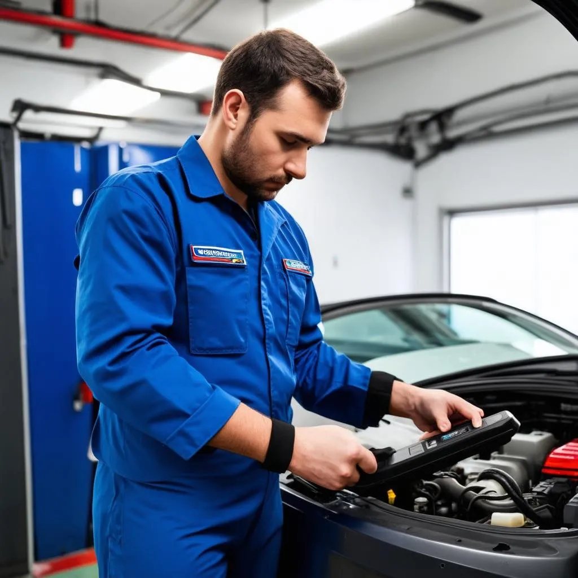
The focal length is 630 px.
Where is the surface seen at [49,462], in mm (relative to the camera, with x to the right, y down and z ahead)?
(-1097, 794, 2887)

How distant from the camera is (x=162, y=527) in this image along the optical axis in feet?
3.49

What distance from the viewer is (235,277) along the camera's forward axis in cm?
114

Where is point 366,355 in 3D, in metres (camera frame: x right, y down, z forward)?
(0.35, 0.30, 2.80)

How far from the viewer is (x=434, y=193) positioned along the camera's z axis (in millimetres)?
6703

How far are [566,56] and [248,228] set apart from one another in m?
4.97

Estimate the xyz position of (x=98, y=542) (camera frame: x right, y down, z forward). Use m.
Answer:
(-0.35, 0.47, 1.17)

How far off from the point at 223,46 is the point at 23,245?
12.5 feet

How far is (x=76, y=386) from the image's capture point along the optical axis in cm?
291

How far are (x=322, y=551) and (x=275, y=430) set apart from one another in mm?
352

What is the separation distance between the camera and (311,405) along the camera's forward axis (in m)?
1.41

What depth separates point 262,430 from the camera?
1.01m

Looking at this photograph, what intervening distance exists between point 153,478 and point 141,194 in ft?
1.59

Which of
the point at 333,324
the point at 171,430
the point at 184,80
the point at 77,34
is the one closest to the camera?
the point at 171,430

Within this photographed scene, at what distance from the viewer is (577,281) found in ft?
18.2

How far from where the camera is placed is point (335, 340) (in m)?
2.88

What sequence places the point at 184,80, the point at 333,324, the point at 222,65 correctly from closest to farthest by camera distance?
the point at 222,65 → the point at 333,324 → the point at 184,80

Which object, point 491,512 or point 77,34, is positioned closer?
point 491,512

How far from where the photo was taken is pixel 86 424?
117 inches

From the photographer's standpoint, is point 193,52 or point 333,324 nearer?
point 333,324

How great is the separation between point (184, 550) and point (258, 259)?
532 millimetres

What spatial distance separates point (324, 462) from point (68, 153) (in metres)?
2.30

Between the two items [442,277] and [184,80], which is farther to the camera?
[442,277]
